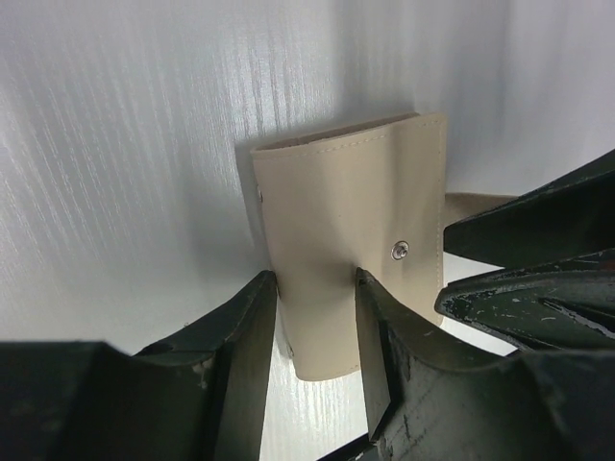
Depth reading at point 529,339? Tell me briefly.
The camera's distance to point 529,339 comes out to 5.3 inches.
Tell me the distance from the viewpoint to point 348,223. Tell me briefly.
From the lens, point 348,223 is about 5.5 inches away.
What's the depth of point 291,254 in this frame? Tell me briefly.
Point 291,254 is at a depth of 5.6 inches.
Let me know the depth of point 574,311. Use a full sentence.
Relative to the camera, point 574,311 sits at a depth of 4.7 inches.
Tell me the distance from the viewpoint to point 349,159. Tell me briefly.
Point 349,159 lies at roughly 5.2 inches from the camera.
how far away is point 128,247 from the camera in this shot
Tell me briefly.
The camera is separated from point 128,247 by 4.9 inches.
